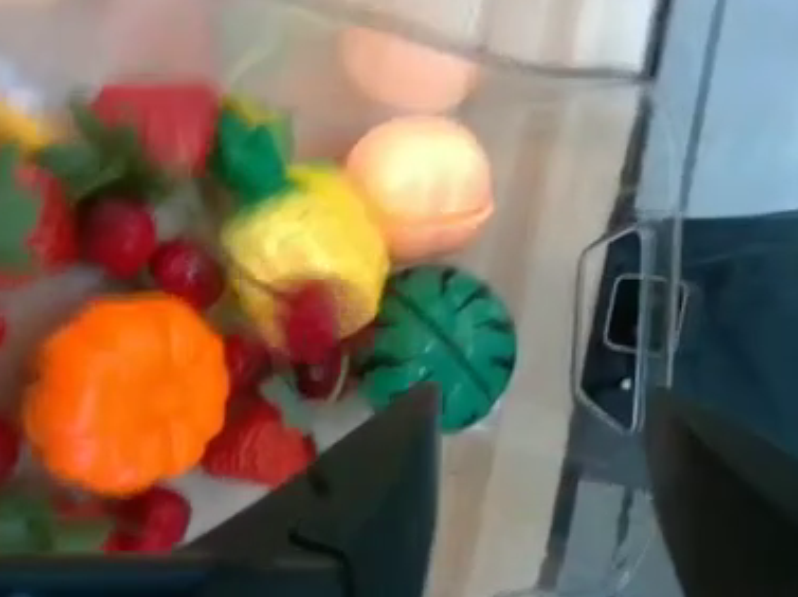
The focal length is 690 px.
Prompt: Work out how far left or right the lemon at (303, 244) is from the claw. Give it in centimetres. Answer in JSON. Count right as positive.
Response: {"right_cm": -6.2}

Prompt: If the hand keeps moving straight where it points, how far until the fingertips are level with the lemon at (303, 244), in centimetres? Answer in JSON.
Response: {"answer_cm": 9.6}

